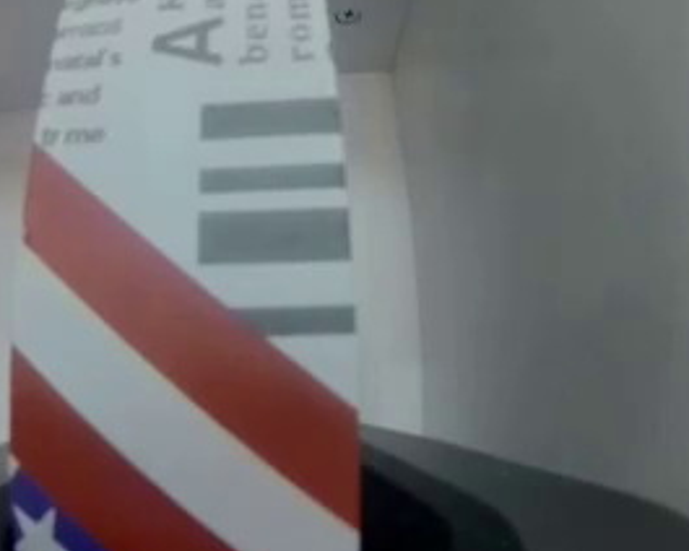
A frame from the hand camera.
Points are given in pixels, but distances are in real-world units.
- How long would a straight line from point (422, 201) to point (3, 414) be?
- 30.8 cm.
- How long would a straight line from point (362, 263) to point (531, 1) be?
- 16.2 cm.
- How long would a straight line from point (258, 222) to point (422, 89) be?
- 16.7 cm.
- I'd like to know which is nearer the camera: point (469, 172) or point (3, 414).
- Point (469, 172).
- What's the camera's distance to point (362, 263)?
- 23.7 cm.
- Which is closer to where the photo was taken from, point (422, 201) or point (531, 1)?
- Point (531, 1).
